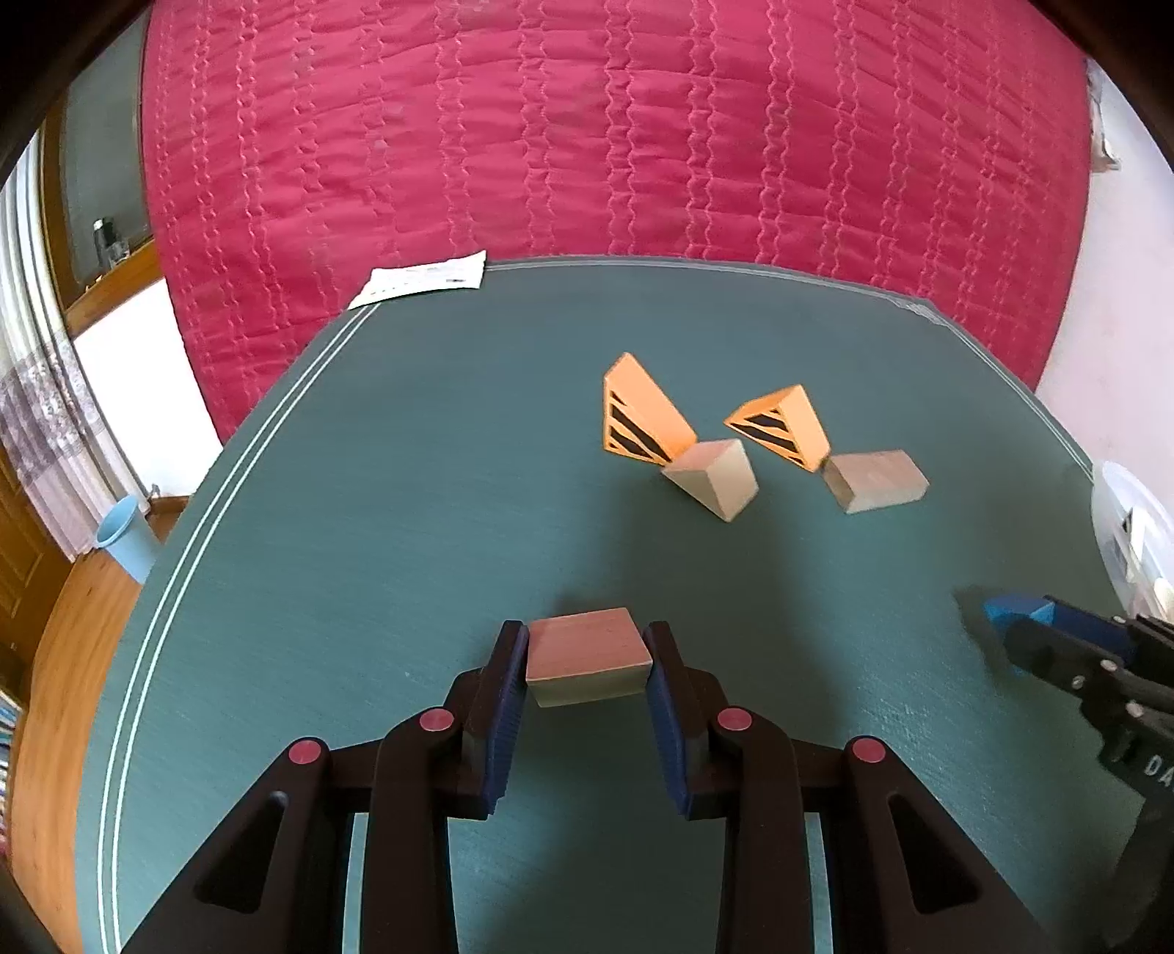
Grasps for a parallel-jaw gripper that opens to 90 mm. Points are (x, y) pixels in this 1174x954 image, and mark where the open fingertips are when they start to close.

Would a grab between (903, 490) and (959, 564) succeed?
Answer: No

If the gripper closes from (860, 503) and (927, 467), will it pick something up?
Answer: No

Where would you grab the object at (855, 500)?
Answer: [[871, 440], [927, 536]]

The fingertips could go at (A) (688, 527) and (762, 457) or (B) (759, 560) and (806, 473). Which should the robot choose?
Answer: A

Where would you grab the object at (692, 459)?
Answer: [[599, 418], [748, 502]]

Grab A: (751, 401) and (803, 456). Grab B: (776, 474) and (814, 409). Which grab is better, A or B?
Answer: B

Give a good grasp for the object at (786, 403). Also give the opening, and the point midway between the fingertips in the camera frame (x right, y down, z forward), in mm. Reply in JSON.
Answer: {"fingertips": [[718, 442], [825, 414]], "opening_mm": 83, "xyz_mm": [104, -50, 232]}

